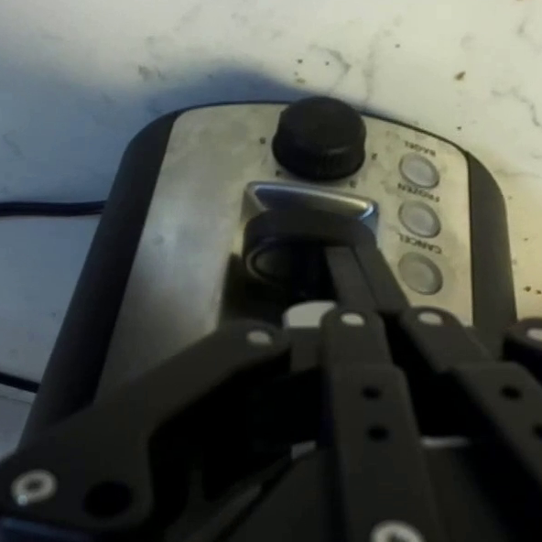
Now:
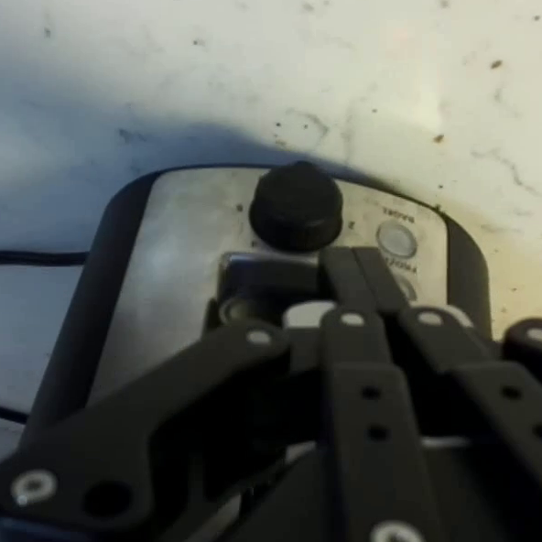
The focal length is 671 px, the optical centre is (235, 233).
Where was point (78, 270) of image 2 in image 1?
[94, 221]
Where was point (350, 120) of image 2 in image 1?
[372, 56]
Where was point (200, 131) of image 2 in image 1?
[221, 69]
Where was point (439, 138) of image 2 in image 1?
[460, 76]
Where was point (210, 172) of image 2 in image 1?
[232, 107]
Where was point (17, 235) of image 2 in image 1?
[30, 184]
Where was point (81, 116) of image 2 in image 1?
[101, 53]
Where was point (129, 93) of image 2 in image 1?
[152, 28]
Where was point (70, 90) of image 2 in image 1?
[92, 24]
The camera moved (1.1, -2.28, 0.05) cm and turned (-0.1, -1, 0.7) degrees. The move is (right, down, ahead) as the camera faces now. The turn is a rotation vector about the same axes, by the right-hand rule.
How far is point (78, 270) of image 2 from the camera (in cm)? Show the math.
In image 1: (94, 221)
Lens distortion: small
Without the rotation = (94, 221) rotated by (0.1, 1, -0.7) degrees = (106, 222)
Shift in y = 222 − 270 = -48 px
Pixels from centre = 222 − 233 = -11 px
Depth = (focal length × move down − pixels from centre × move ahead) ÷ shift = (671 × (-2.28) − (-11) × 0.05) ÷ (-48) = (-1529.88 − (-0.55)) ÷ (-48) = -1529.33 ÷ (-48) = 31.9 cm
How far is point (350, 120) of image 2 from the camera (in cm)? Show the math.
In image 1: (372, 56)
Lens distortion: small
Without the rotation = (372, 56) rotated by (0.1, 1, -0.7) degrees = (382, 52)
Shift in y = 52 − 120 = -68 px
Pixels from centre = 52 − 233 = -181 px
Depth = (focal length × move down − pixels from centre × move ahead) ÷ shift = (671 × (-2.28) − (-181) × 0.05) ÷ (-68) = (-1529.88 − (-9.05)) ÷ (-68) = -1520.83 ÷ (-68) = 22.4 cm
